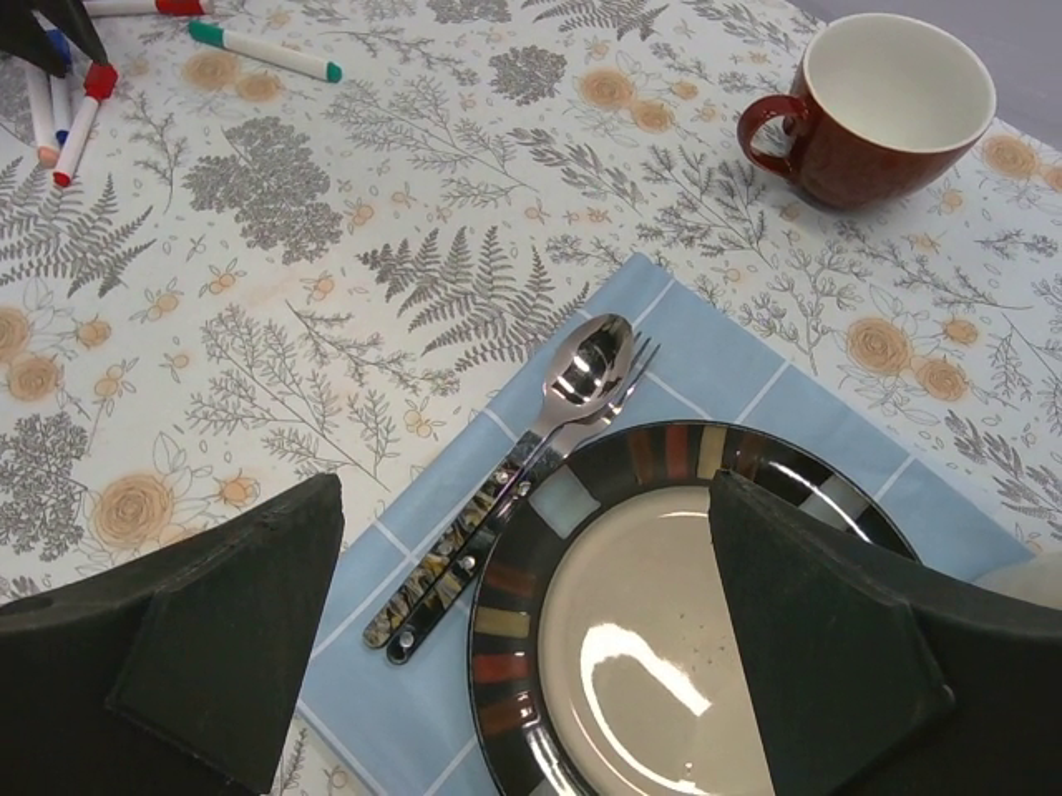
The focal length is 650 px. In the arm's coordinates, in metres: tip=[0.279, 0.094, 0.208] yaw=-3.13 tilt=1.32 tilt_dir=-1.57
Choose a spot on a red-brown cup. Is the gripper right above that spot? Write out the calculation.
Red-brown cup: at (890, 100)
Where the gripper would land: (515, 605)
Gap right in the picture ≈ 0.222 m
Gap up in the picture ≈ 0.291 m
Picture right, in the arm's axes = (cos(yaw), sin(yaw)) = (cos(-3.13), sin(-3.13)) = (-1.000, -0.012)
Picture up, in the arm's axes = (-sin(yaw), cos(yaw)) = (0.012, -1.000)
Move = gap right × picture right + gap up × picture up = 0.222 × (-1.000, -0.012) + 0.291 × (0.012, -1.000) = (-0.219, -0.294) m
Goal = tip + move = (0.279, 0.094) + (-0.219, -0.294) = (0.060, -0.200) m
Length of the move = √((-0.219)² + (-0.294)²) = 0.367 m
Lined up (within 0.02 m)? 0.367 ≥ 0.02, so no
